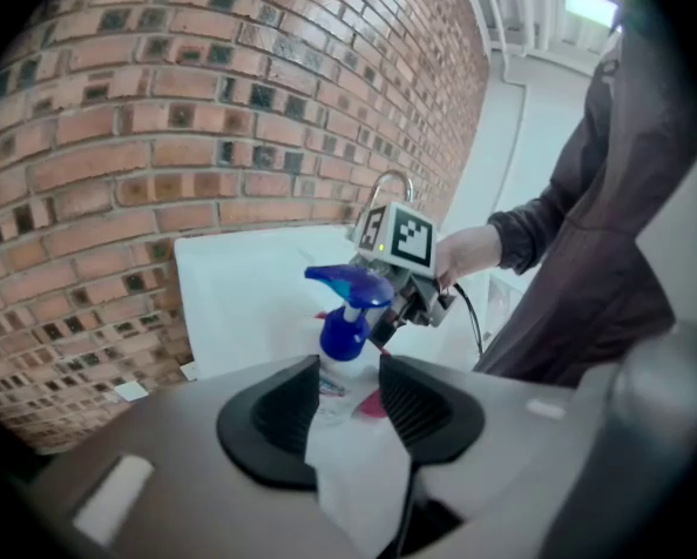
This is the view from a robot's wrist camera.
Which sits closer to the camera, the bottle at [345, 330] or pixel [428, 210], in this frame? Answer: the bottle at [345, 330]
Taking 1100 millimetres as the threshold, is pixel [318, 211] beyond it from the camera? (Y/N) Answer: N
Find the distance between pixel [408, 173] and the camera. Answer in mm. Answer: 712 millimetres
